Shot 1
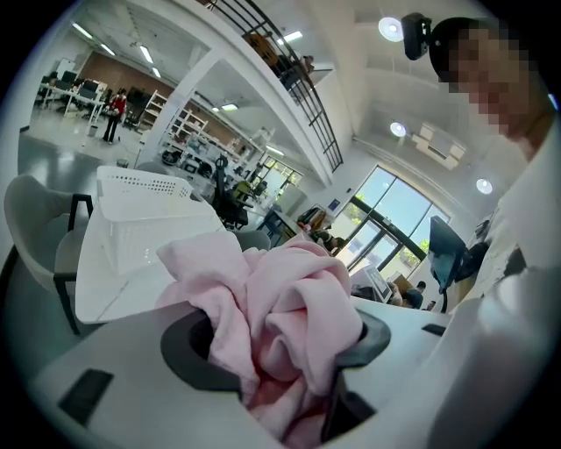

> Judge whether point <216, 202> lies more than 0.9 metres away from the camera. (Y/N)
Y
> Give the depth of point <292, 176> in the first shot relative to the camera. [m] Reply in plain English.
The camera depth at point <292, 176> in the first shot is 6.28 metres.
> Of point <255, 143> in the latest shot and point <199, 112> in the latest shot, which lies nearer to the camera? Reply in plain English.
In the depth comparison of point <255, 143> in the latest shot and point <199, 112> in the latest shot, the closer one is point <255, 143> in the latest shot.
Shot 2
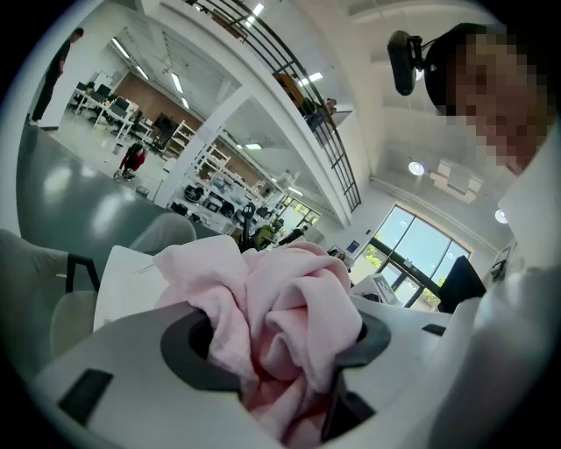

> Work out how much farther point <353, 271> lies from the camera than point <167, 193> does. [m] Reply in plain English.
Point <353, 271> is more remote from the camera than point <167, 193> by 2.77 metres.
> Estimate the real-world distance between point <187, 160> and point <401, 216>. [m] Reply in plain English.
Taking depth into account, point <187, 160> and point <401, 216> are 6.76 metres apart.
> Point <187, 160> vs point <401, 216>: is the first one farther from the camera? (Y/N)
N
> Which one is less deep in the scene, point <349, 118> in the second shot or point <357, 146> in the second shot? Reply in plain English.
Weighing point <349, 118> in the second shot against point <357, 146> in the second shot for camera distance, the nearer is point <349, 118> in the second shot.
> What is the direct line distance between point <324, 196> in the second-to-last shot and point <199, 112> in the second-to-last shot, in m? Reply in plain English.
The estimated distance from point <199, 112> in the second-to-last shot to point <324, 196> in the second-to-last shot is 7.14 metres.
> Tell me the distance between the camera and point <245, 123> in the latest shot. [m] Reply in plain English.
The estimated depth of point <245, 123> in the latest shot from the camera is 3.29 metres.
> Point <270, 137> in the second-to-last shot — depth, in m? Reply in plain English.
Point <270, 137> in the second-to-last shot has a depth from the camera of 2.79 metres.
